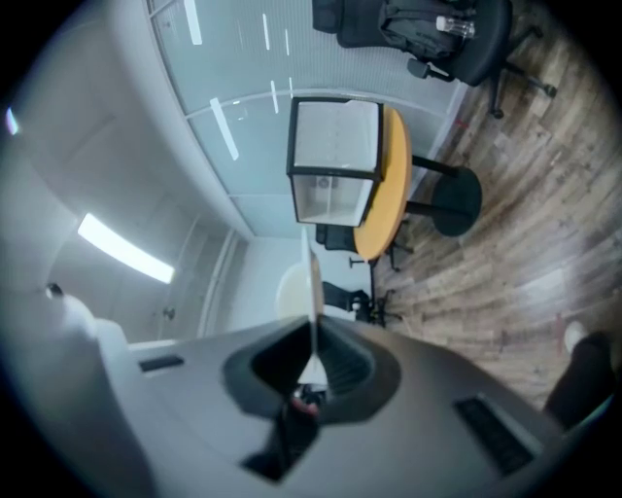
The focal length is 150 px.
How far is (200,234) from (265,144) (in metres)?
2.27

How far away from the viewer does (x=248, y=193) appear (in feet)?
5.63

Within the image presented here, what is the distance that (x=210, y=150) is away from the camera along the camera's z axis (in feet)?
3.84

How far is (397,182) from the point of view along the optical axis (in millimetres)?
503

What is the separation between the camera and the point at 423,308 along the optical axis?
3.599 feet

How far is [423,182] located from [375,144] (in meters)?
1.08

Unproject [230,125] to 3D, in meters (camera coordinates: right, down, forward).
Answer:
(-0.718, -1.051, 0.962)

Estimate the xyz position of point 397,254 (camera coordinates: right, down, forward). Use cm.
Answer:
(106.8, 9.9, 169.7)

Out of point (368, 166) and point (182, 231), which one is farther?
point (182, 231)

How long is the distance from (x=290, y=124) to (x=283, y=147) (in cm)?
69.7

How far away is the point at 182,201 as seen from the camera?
1.90 m

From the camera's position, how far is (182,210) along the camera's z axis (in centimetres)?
203.0

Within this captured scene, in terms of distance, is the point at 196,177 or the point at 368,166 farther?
the point at 196,177

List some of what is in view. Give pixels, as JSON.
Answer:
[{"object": "plate", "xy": [313, 281]}]

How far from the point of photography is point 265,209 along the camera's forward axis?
1993mm

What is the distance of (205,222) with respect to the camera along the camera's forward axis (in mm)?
2396

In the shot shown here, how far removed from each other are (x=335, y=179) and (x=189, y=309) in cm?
292.2

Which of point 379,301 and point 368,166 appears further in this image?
point 379,301
